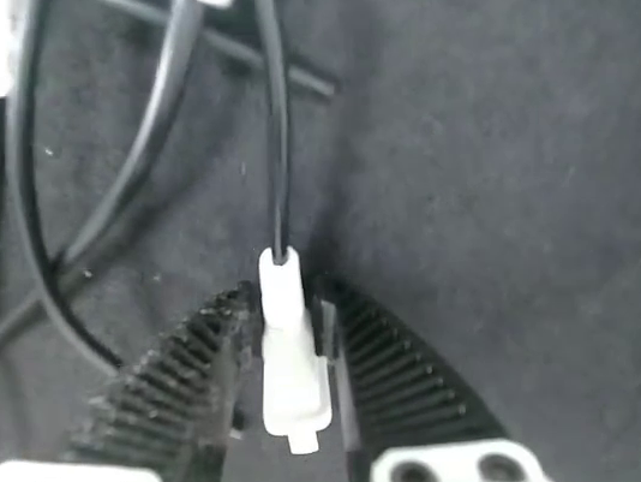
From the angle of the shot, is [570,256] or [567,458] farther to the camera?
[567,458]

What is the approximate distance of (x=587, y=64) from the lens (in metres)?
0.10

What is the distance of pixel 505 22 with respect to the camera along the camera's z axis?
95 millimetres

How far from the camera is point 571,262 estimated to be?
0.12 meters

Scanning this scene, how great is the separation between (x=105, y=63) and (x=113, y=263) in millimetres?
44

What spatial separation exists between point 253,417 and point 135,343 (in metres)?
0.04

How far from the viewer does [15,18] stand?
0.09m

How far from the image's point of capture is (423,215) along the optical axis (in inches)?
4.46

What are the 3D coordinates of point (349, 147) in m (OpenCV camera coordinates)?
(0.006, -0.018, 0.106)

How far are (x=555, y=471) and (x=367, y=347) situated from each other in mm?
82

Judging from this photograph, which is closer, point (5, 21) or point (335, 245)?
point (5, 21)

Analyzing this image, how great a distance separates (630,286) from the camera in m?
0.12

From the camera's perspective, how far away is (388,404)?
3.62 inches

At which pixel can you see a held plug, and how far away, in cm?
[287,362], 11.7 cm

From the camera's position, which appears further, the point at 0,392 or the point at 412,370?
the point at 0,392

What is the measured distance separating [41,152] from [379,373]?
7.9 cm

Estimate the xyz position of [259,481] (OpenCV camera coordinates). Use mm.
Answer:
(-17, 67, 155)

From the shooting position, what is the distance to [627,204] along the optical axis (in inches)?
4.39
